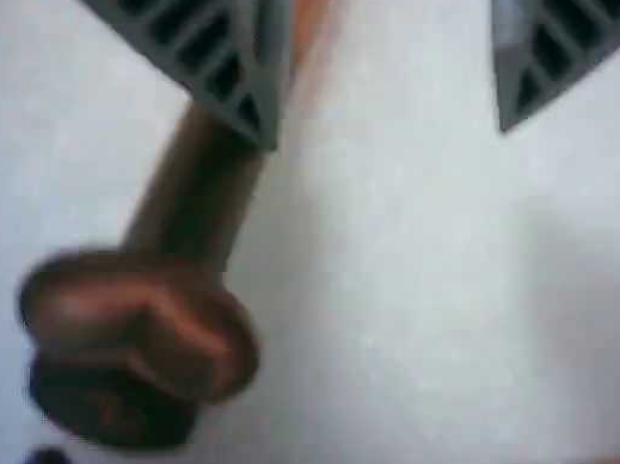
How long would a straight line from the point at x=117, y=50 to the point at x=559, y=113 be, in centimetres? A rough figure will do. Just the number.
Answer:
10
Quick one: depth of the point at x=117, y=50, in centimetres? A rough figure will do. Just the number.
Answer:
13
Is the point at x=559, y=113 less than 5.5 cm from the camera? True or false?
Answer:
false
From where this photo was taken, how far away is the point at x=67, y=233, in centimetres? A rough figure will do. Just the number.
Answer:
16
Let me know whether the point at x=486, y=84 is farther from the camera than 6 cm. True or false?
Answer:
true
What depth would a depth sensor at the camera report for the point at x=480, y=67, in centimetres? A rough figure will do. Just the number.
Answer:
12
The point at x=266, y=328: less than 8.3 cm from camera? True or false?
Answer:
false
